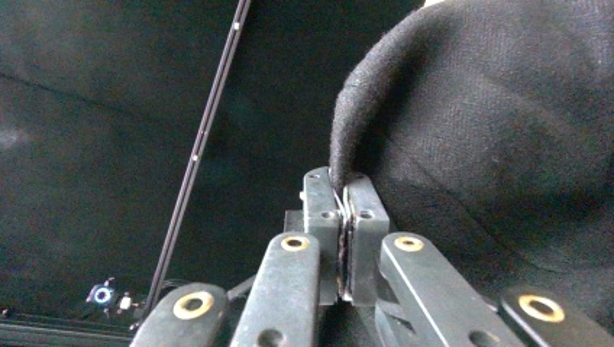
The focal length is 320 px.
(1) Estimate the distance from the camera to pixel (265, 232).
Solution: Looks like 1.40m.
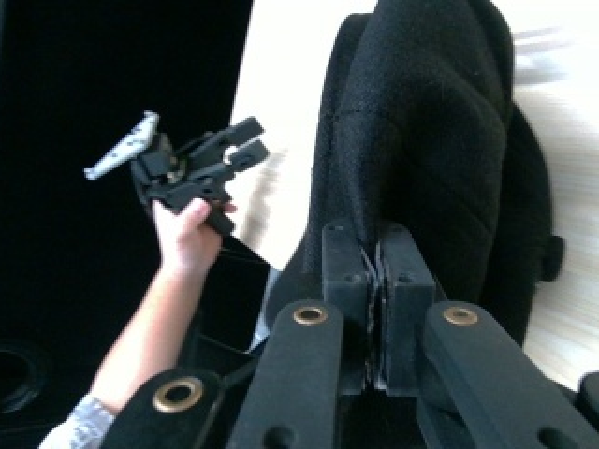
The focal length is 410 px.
(2) Estimate the distance from the camera to pixel (118, 367).
Solution: Looks like 0.49m.
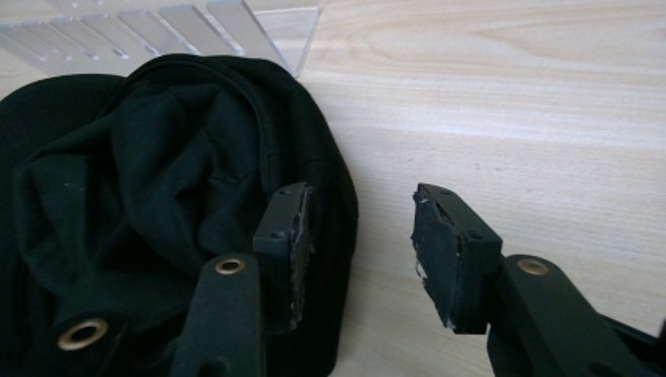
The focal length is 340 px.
(3) Estimate the distance from the camera to pixel (665, 126).
Solution: Looks like 0.16m.
